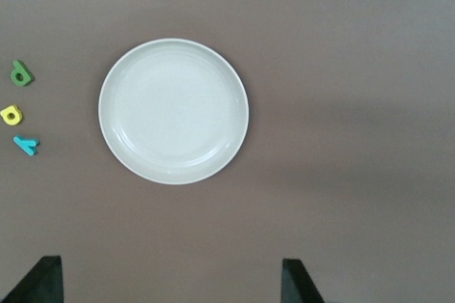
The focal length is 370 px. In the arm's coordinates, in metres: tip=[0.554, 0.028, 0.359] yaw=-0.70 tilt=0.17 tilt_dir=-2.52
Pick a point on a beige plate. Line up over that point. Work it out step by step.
Beige plate: at (173, 111)
Where the gripper would land: (200, 101)
Error right in the picture ≈ -0.037 m
Error up in the picture ≈ -0.014 m
Picture right, in the arm's axes = (cos(yaw), sin(yaw)) = (cos(-0.70), sin(-0.70)) = (0.765, -0.644)
Picture up, in the arm's axes = (-sin(yaw), cos(yaw)) = (0.644, 0.765)
Move = error right × picture right + error up × picture up = -0.037 × (0.765, -0.644) + (-0.014) × (0.644, 0.765) = (-0.037, 0.013) m
New position = tip + move = (0.554, 0.028) + (-0.037, 0.013) = (0.517, 0.041) m
Length of the move = √((-0.037)² + 0.013²) = 0.039 m
Already lined up (within 0.02 m)? 0.039 ≥ 0.02, so no
